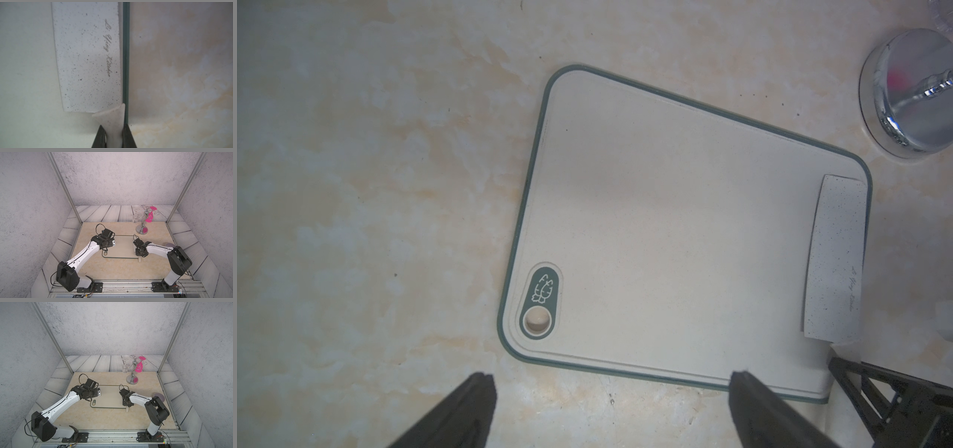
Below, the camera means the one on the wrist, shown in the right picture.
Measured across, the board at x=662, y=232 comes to 28.4 centimetres.
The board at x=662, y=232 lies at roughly 26.7 centimetres from the camera.
